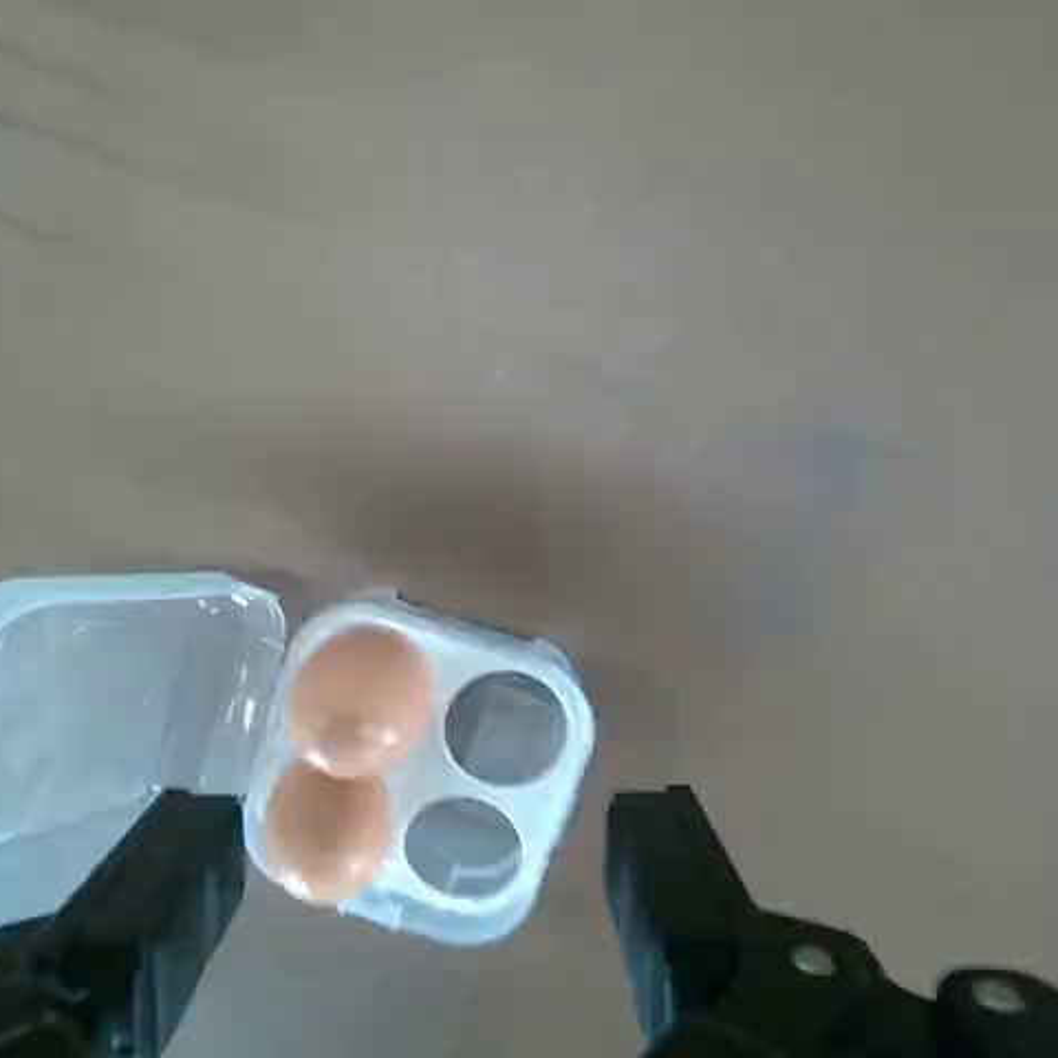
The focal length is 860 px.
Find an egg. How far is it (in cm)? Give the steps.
Position in the image: (358, 704)
Edge pixels: (359, 627), (359, 774)
Size in the image = 774 - 627 = 147 px
Actual size: about 4.5 cm
Distance = focal length * actual size / size in the image = 860 * 4.5 / 147 = 26.3 cm
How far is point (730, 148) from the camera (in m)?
0.275
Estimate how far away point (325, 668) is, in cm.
26.1
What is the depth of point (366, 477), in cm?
29.8
